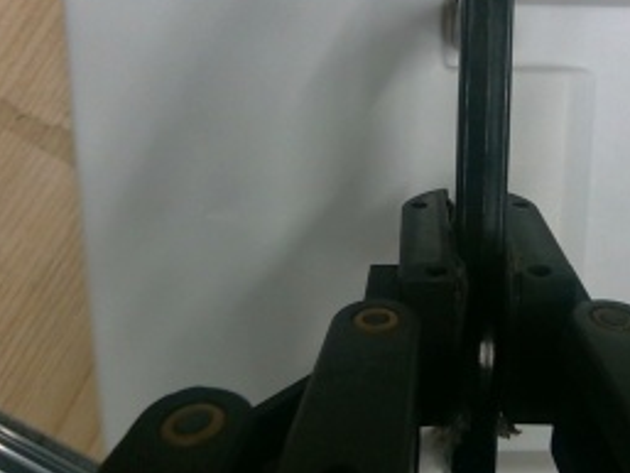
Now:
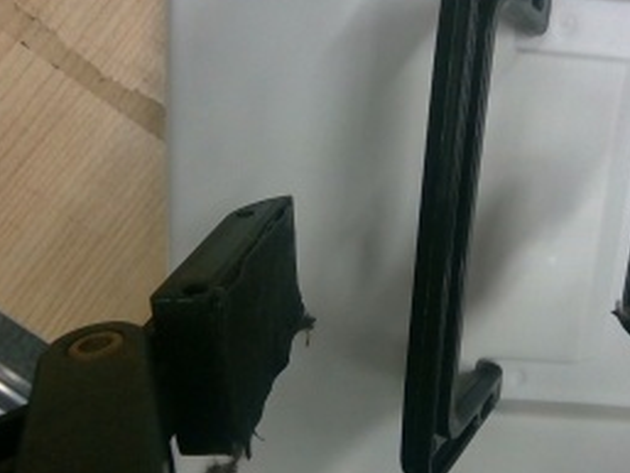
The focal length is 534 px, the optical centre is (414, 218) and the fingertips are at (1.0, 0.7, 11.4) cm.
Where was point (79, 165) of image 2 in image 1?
[4, 210]
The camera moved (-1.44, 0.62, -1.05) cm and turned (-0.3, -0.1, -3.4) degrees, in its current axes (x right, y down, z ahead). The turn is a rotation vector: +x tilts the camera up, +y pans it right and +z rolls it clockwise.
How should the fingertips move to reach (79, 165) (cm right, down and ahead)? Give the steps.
In image 1: (4, 210)
Lens distortion: small
Without the rotation = (4, 210) rotated by (0.3, 0.1, 3.4) degrees = (7, 183)
Parallax in x = 7 - 79 = -72 px
Pixels from centre = 7 - 414 = -407 px
Depth = (focal length * move right - pixels from centre * move ahead) / parallax = (534 * (-1.44) - (-407) * (-1.05)) / (-72) = (-768.96 - 427.35) / (-72) = -1196.31 / (-72) = 16.6 cm
Right of the camera = (x - centre x) * depth / focal length = (79 - 414) * 16.6 / 534 = -10.4 cm
Down from the camera = (y - centre y) * depth / focal length = (165 - 218) * 16.6 / 534 = -1.6 cm
From the fingertips = (right, down, depth) - fingertips = (-10.4, -1.6, 16.6) - (1.0, 0.7, 11.4) = (-11.4, -2.3, 5.2) cm
Between the fingers? no
